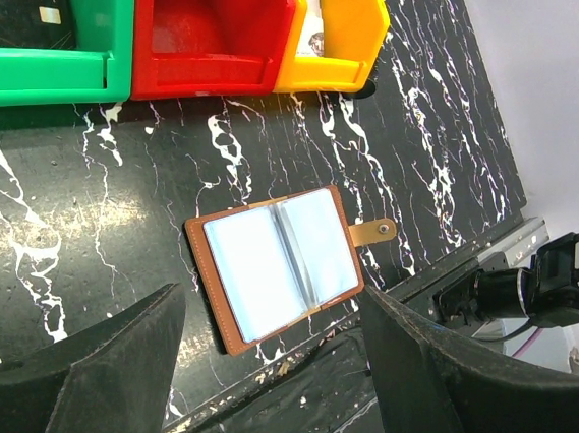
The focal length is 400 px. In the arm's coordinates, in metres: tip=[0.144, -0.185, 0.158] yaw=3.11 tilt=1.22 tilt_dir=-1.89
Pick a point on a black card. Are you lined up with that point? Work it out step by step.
Black card: pixel (41, 24)
Where the gripper would land, going straight down: (137, 315)
Gap right in the image ~ -0.081 m
Gap up in the image ~ 0.171 m
Image right, in the arm's axes = (cos(yaw), sin(yaw)) = (cos(3.11), sin(3.11)) = (-1.000, 0.032)
Image up, in the arm's axes = (-sin(yaw), cos(yaw)) = (-0.032, -1.000)
Move = gap right * image right + gap up * image up = -0.081 * (-1.000, 0.032) + 0.171 * (-0.032, -1.000) = (0.076, -0.174) m
Goal = tip + move = (0.144, -0.185) + (0.076, -0.174) = (0.220, -0.359) m
Distance to move = sqrt(0.076**2 + (-0.174)**2) = 0.190 m
Lined up (within 0.02 m)? 0.190 >= 0.02, so no
